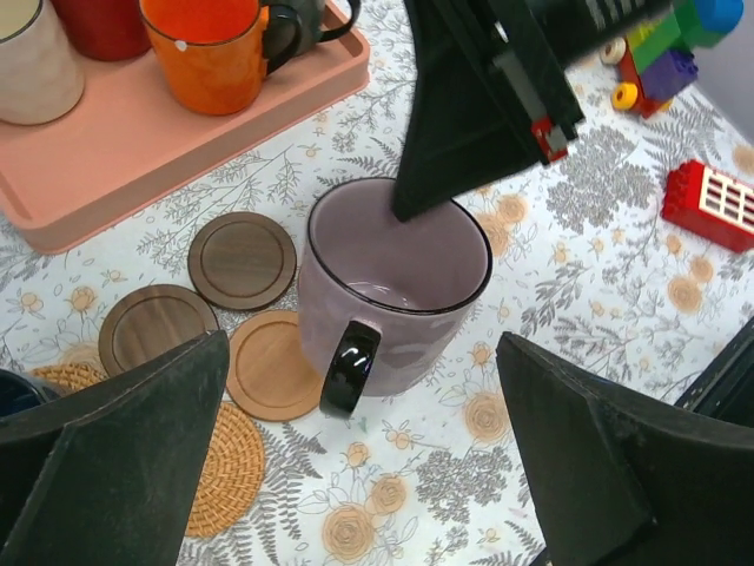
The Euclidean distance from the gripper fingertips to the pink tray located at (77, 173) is 34.8 cm.
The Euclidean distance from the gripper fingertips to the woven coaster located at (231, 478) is 25.1 cm.
